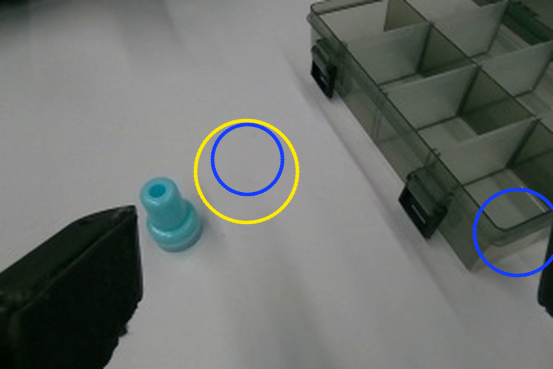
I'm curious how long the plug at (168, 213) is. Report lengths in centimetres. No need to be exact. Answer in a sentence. I'd put the plug at (168, 213) at 4 cm.
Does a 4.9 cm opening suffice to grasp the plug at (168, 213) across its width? Yep.
